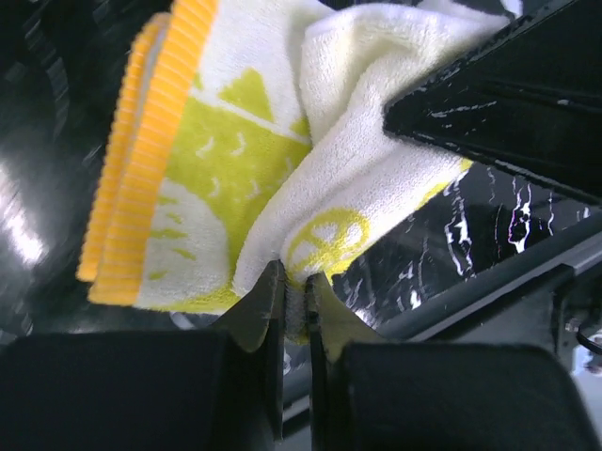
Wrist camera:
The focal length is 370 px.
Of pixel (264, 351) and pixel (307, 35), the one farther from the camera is pixel (307, 35).
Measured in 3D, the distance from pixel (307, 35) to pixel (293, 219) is 75 mm.
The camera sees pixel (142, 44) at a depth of 136 mm.
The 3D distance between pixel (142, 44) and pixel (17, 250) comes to 91 mm.
